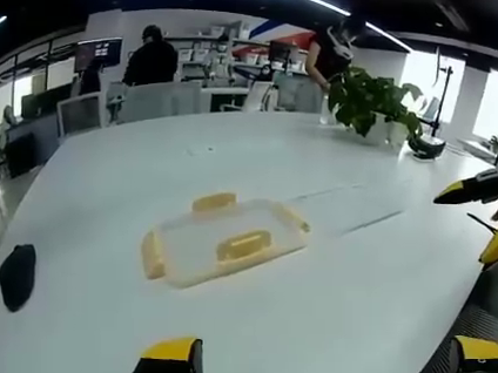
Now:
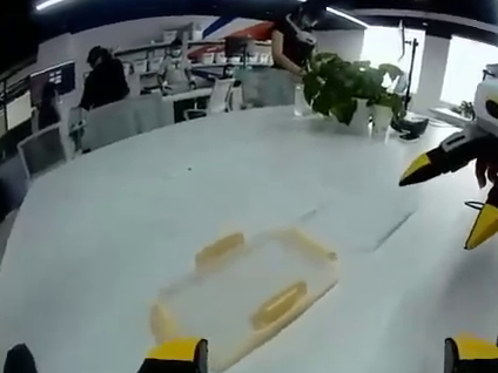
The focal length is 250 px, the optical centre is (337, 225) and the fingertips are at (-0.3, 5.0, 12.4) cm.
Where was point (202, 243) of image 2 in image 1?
[201, 196]
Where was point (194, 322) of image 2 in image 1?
[176, 248]
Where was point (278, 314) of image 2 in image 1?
[243, 253]
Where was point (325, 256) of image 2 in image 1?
[298, 225]
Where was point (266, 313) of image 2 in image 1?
[230, 247]
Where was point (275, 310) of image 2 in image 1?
[239, 247]
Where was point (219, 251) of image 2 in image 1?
[213, 204]
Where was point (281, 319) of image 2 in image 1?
[243, 258]
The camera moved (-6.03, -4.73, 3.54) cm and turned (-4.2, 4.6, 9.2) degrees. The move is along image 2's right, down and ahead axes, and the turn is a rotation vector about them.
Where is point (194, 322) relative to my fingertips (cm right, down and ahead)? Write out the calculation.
In image 1: (176, 248)
Lens distortion: too large to triangulate
Depth ≈ 18.6 cm
Right of the camera ≈ -12.9 cm
Down from the camera ≈ 8.7 cm
Offset = (right, down, depth) − fingertips = (-12.9, 8.7, 18.6) − (-0.3, 5.0, 12.4) = (-12.6, 3.7, 6.2) cm
Is that point where the fingertips would close? no
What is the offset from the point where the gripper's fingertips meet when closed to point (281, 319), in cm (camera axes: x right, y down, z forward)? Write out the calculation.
In image 1: (243, 258)
Lens distortion: small
Corrected for the turn = (243, 258) rotated by (4.2, -4.6, -9.2) degrees = (226, 257)
Parallax in y = 257 − 319 = -62 px
Pixels from centre = 257 − 225 = 32 px
Depth = (focal length × move down − pixels from centre × move ahead) / parallax = (250 × (-4.73) − 32 × 3.54) / (-62) = (-1182.5 − 113.28) / (-62) = -1295.78 / (-62) = 20.9 cm
Right of the camera ≈ -5.0 cm
Down from the camera ≈ 8.4 cm
Offset = (right, down, depth) − fingertips = (-5.0, 8.4, 20.9) − (-0.3, 5.0, 12.4) = (-4.7, 3.4, 8.5) cm
Is that point where the fingertips would close? no
